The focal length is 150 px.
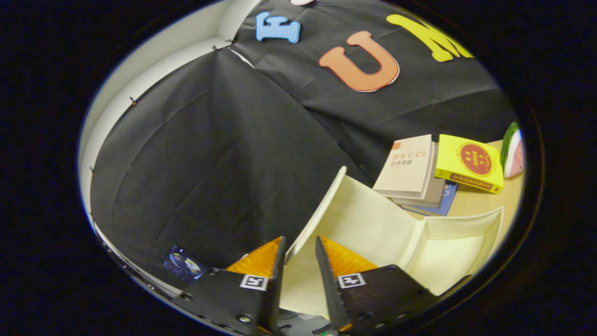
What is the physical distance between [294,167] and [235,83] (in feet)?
2.296

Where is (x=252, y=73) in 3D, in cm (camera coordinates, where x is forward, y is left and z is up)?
(71.9, 32.2, 71.3)

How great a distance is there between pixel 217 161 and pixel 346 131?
0.724 m

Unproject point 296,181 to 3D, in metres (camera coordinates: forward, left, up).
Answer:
(0.813, 0.033, -0.064)

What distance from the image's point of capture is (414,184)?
34.2 centimetres

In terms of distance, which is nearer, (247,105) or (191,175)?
(191,175)

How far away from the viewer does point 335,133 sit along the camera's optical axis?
2.889 feet

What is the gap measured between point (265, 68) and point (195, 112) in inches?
21.98

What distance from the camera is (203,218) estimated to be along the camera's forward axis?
615mm

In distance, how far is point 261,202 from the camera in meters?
0.747

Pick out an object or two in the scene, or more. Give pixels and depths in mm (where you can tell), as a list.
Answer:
- storage box (373, 224)
- watermelon-slice toy (512, 150)
- beige book (405, 165): 418 mm
- small dark card (183, 263)
- blue book (448, 193)

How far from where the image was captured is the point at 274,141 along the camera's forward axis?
772mm

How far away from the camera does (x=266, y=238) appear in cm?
74.9

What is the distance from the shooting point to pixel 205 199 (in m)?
0.629

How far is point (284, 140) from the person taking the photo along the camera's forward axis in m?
0.789

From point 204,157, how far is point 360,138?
848 mm

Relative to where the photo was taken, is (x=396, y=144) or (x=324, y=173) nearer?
(x=396, y=144)
